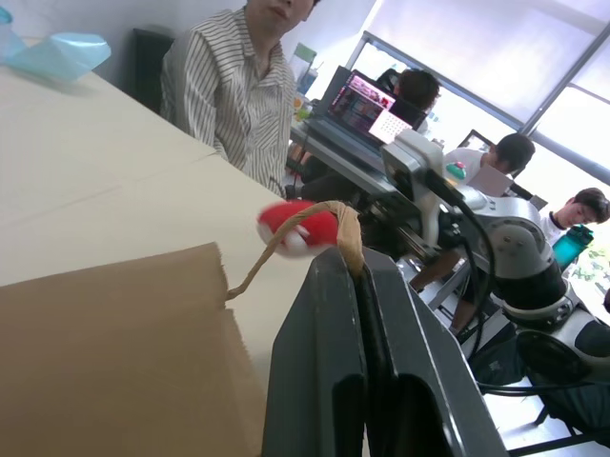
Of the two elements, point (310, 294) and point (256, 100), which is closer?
point (310, 294)

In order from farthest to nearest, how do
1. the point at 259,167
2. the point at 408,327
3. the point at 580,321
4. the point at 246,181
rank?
the point at 259,167 → the point at 246,181 → the point at 580,321 → the point at 408,327

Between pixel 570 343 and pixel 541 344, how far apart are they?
0.025 meters

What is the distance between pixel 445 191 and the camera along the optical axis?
0.291m

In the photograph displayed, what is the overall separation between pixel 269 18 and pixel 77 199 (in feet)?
2.210

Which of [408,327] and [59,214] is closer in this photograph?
[408,327]

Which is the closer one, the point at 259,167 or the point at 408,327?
the point at 408,327

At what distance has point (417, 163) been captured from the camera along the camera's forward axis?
0.279m

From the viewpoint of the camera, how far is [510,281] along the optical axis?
36.2 centimetres

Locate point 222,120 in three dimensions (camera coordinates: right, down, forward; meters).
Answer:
(-0.204, -0.274, 0.945)

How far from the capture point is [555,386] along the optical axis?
0.369 metres

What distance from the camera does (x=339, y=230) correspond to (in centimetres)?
9.0

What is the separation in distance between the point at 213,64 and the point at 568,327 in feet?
2.759

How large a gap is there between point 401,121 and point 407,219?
3.903 ft

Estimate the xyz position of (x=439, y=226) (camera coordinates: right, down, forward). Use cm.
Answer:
(11.9, -0.3, 33.2)

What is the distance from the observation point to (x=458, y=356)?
0.062 metres

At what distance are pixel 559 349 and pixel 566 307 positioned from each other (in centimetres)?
4.2

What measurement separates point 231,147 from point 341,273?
94.0cm

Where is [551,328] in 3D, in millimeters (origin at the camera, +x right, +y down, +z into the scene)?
(241, 97, 364)

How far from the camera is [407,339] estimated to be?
0.201ft

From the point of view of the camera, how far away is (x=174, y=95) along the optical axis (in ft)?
2.880

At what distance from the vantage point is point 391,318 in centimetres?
6.4

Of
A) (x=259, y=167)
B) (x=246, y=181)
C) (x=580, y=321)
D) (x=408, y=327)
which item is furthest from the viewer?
(x=259, y=167)
